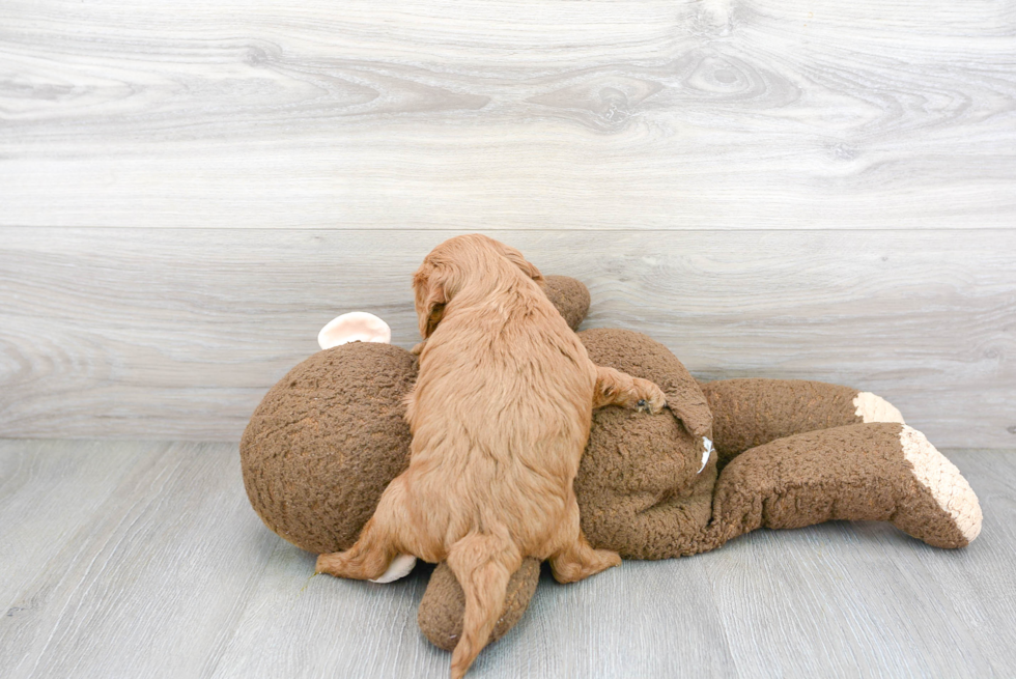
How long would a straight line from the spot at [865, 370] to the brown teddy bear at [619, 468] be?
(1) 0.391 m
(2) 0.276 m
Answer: 1
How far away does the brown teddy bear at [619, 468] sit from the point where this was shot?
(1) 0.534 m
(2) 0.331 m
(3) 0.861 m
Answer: 3
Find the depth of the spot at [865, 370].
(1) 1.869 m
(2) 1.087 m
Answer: 2
